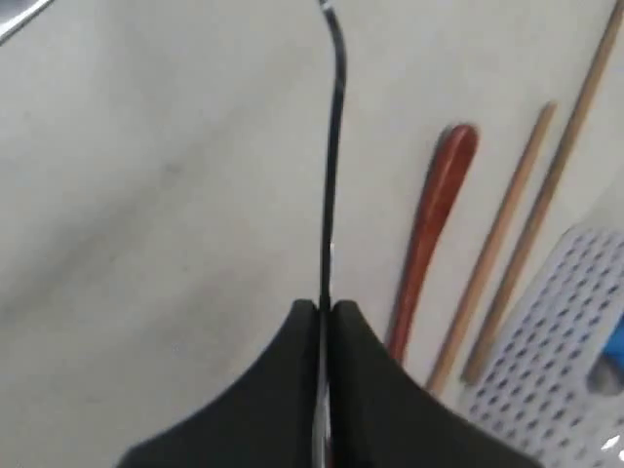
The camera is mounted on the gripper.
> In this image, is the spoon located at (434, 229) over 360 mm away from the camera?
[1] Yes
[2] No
2
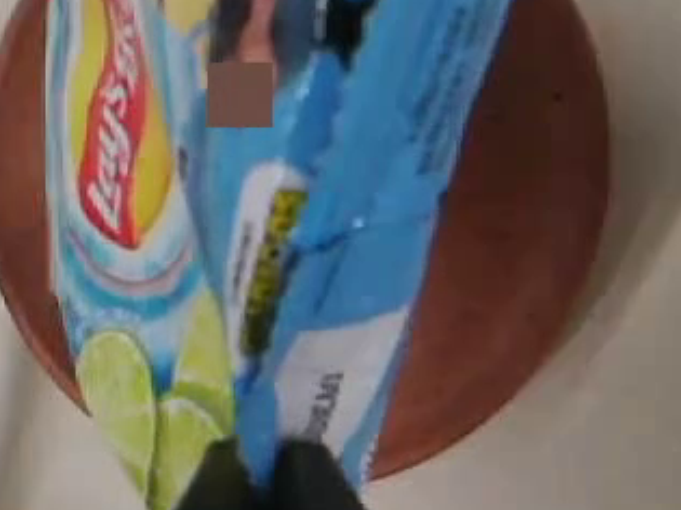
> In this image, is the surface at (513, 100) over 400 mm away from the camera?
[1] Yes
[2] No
2
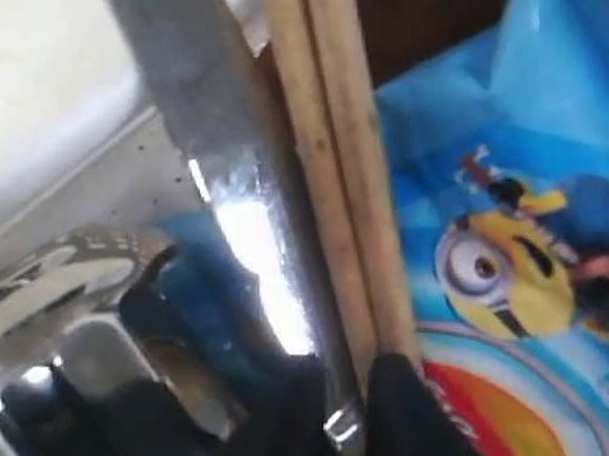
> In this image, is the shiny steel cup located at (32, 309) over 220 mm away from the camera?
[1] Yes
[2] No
2
